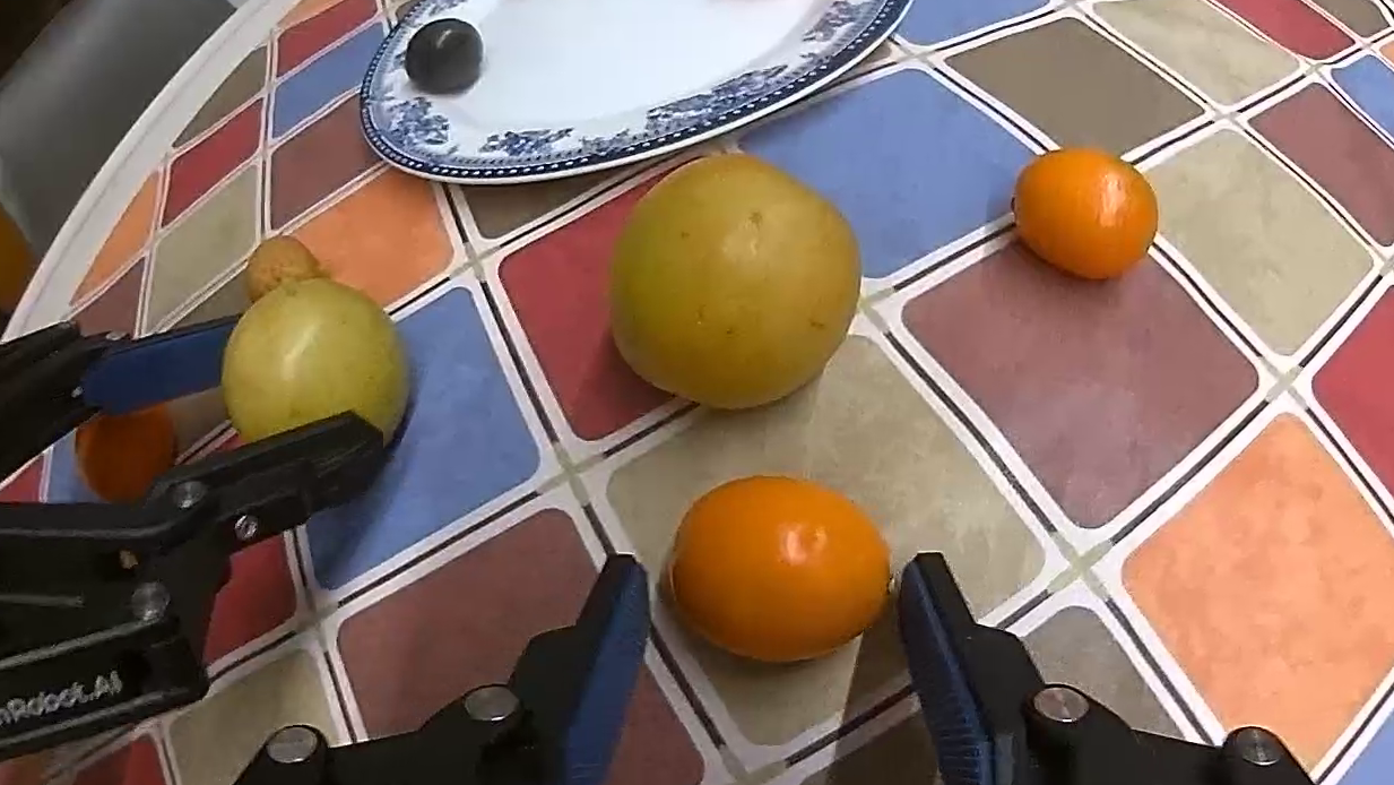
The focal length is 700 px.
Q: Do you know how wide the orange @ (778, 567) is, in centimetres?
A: 3.7 cm
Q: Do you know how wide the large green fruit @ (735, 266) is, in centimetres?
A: 4.6 cm
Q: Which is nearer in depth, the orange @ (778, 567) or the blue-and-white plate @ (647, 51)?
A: The orange, it seems.
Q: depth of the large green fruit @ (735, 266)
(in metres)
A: About 0.118 m.
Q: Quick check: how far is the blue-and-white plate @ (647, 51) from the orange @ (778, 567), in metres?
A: Close to 0.189 m.
